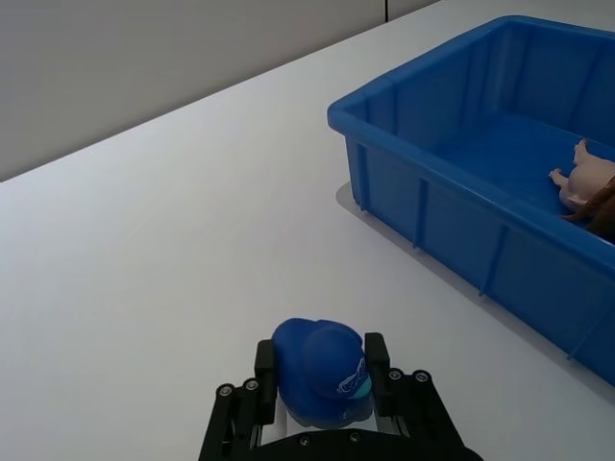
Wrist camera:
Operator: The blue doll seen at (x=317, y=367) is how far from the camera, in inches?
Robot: The blue doll seen at (x=317, y=367) sits about 6.1 inches away.
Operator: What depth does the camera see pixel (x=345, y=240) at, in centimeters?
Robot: It's about 24.0 centimeters away.
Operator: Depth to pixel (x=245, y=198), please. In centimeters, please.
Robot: Roughly 28.6 centimeters.
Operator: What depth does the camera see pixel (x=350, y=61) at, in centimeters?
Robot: Somewhere near 42.7 centimeters.
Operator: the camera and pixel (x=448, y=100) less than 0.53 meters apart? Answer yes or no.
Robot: Yes.
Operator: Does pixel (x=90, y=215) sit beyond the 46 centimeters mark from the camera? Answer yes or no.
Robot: No.
